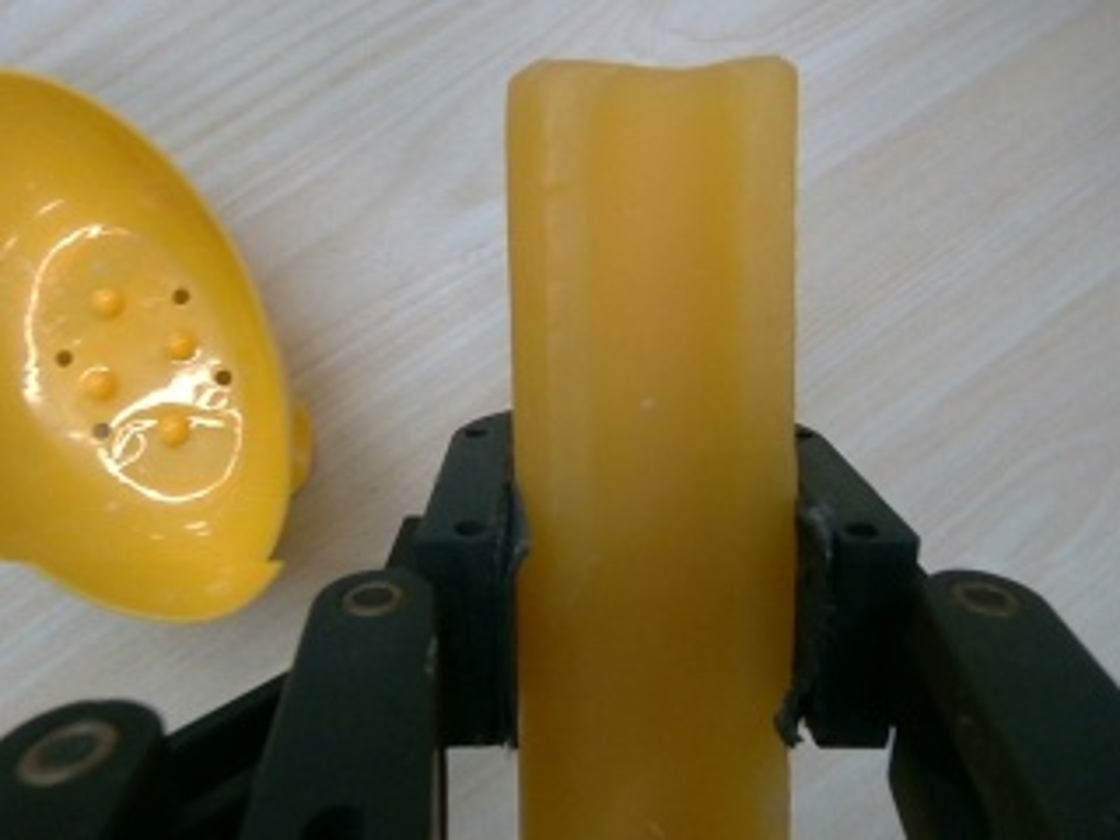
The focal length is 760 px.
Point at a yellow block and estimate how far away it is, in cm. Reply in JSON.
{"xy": [649, 148], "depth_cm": 8.0}
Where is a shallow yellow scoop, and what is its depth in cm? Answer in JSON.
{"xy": [57, 316], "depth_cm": 18.2}
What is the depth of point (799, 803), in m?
0.23
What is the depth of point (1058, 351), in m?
0.26
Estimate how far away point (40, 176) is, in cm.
17.8
